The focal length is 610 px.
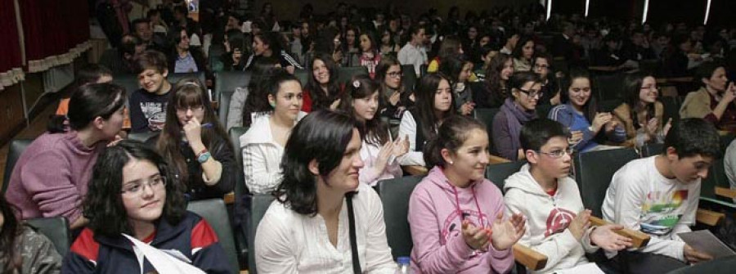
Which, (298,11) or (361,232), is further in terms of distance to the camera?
(298,11)

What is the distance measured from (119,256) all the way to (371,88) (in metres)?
1.91

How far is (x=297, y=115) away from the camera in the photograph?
10.0 feet

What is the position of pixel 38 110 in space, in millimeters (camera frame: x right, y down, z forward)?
(-3726, -305, 6934)

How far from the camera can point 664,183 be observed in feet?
8.44

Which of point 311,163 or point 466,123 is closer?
point 311,163

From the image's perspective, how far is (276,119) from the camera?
9.68 feet

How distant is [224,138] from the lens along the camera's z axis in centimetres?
282

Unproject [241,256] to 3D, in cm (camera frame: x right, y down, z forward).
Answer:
(-50, 47, 243)

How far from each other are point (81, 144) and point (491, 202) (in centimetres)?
154

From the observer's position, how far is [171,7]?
37.0 ft

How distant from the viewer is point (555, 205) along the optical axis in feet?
8.07

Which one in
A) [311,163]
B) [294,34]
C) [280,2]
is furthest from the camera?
[280,2]

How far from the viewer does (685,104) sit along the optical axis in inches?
179

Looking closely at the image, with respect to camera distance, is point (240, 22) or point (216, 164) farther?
point (240, 22)

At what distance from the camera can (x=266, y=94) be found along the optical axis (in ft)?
11.3

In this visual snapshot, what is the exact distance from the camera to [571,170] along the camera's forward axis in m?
3.01

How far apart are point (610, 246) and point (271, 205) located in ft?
4.19

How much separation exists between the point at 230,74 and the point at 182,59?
1410 mm

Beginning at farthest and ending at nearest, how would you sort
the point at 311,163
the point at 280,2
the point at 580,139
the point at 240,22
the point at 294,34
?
the point at 280,2
the point at 240,22
the point at 294,34
the point at 580,139
the point at 311,163

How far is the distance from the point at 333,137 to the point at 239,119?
2.47 meters

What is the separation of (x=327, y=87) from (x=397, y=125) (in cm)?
75

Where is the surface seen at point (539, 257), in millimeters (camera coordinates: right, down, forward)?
(581, 408, 2082)
